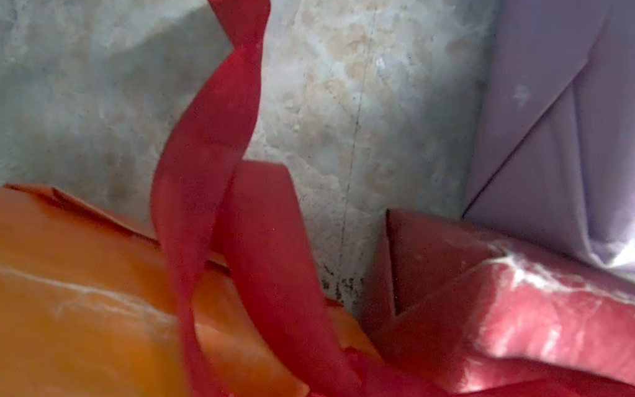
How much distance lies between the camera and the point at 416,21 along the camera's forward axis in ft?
0.574

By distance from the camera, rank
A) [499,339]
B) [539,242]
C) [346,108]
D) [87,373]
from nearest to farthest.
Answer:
1. [87,373]
2. [499,339]
3. [539,242]
4. [346,108]

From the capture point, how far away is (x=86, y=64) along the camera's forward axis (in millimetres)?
151

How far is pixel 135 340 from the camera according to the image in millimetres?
84

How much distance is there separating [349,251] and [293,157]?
1.71 inches

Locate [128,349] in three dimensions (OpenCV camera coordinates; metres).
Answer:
(-0.040, 0.030, 0.083)

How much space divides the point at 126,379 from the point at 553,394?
0.354 feet

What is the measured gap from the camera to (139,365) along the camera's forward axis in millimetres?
84

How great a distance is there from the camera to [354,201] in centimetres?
17.6

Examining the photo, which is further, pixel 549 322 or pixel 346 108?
pixel 346 108

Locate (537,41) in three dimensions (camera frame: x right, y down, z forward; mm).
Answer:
(71, -46, 151)

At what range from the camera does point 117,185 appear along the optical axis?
0.155 m

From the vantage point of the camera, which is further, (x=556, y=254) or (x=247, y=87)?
(x=247, y=87)

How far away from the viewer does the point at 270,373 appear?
0.092 metres

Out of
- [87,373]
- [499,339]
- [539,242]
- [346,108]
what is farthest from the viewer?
[346,108]

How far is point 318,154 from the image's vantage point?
0.562ft

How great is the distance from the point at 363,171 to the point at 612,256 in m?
0.089

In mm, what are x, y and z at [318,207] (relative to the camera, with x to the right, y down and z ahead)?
(0, 4, 173)

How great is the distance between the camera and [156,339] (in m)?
0.085

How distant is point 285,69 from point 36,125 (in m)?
0.091

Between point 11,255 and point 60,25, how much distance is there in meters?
0.098

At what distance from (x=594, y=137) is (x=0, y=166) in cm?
18.8

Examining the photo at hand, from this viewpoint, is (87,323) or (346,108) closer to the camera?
(87,323)
